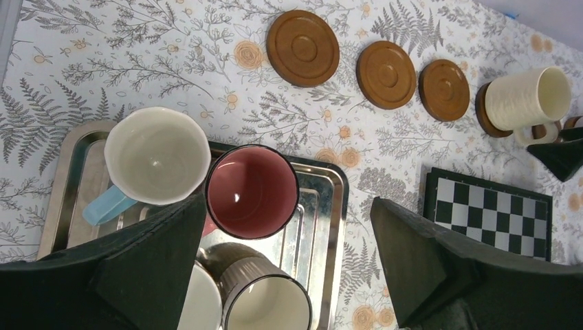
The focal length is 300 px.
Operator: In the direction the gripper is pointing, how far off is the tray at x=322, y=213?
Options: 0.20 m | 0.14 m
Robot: 0.14 m
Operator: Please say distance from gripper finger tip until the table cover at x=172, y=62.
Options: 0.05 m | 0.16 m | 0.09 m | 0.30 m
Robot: 0.30 m
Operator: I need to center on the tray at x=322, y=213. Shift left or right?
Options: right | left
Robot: right
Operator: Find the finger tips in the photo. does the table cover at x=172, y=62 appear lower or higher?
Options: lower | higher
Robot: higher
